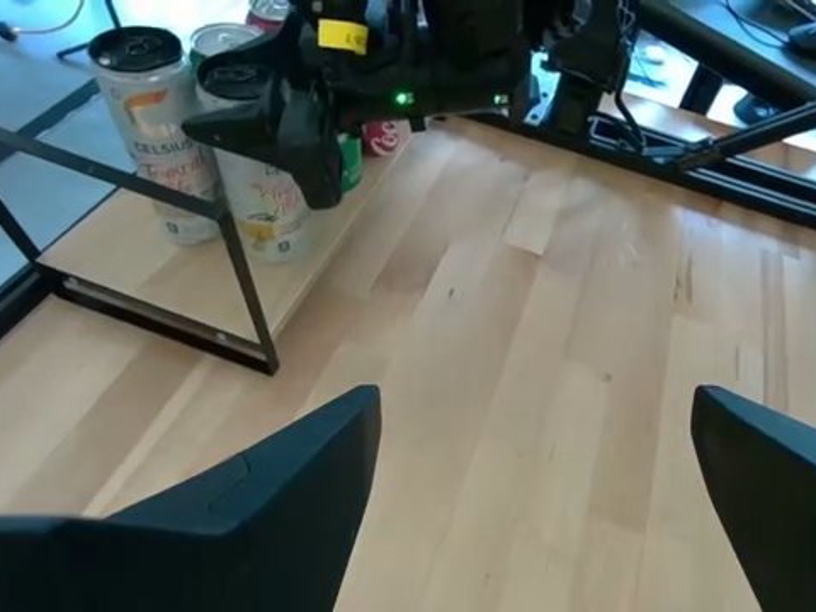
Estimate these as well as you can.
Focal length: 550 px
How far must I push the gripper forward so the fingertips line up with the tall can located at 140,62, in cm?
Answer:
Around 27.5 cm.
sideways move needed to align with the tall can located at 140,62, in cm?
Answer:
22.5 cm to the left.
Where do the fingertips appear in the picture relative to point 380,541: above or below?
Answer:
Above.
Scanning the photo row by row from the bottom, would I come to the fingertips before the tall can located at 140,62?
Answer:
Yes.
